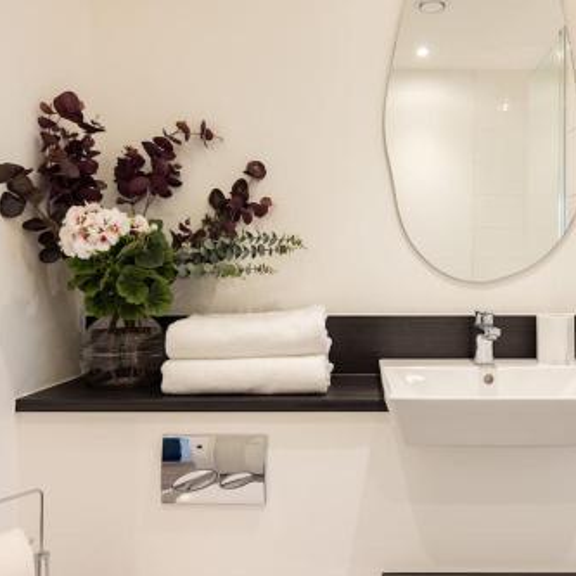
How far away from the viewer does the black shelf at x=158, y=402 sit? ~2.06 metres.
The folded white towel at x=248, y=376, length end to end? ~0.36 metres.
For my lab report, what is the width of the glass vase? ~0.19 metres.
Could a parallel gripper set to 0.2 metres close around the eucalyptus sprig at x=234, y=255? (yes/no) Yes.
